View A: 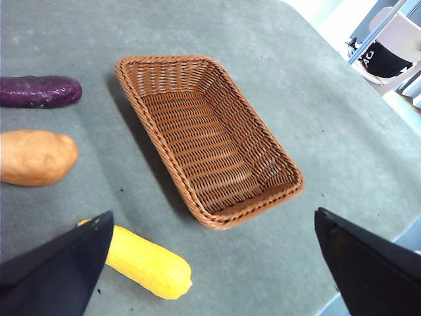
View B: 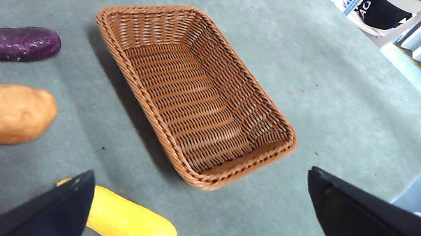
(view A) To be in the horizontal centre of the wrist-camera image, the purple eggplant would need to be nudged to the right.
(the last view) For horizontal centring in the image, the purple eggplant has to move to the right.
